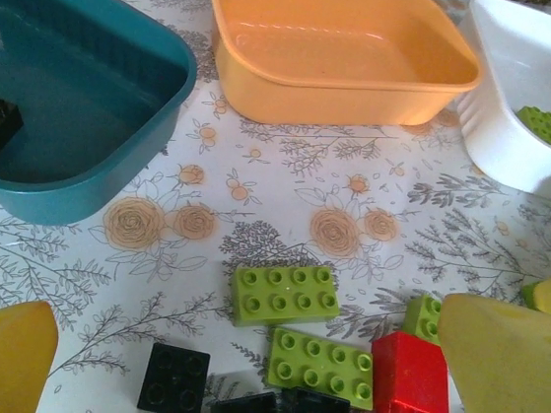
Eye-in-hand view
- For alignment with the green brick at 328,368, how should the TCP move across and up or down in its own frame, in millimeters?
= right 51 / down 127
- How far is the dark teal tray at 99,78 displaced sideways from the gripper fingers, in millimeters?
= left 119
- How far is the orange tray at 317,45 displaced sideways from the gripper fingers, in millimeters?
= right 82
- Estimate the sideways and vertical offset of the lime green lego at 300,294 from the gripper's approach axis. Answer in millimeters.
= right 35 / down 96
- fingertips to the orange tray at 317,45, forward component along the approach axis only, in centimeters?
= 36.3
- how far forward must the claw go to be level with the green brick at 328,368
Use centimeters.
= 8.4
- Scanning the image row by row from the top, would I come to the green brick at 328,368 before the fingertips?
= no
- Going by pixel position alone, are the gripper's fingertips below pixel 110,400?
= no
